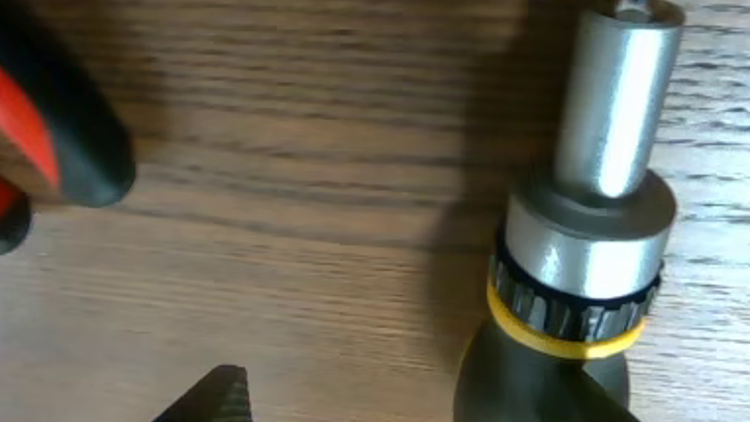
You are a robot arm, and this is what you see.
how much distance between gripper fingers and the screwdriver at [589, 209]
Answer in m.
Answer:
0.04
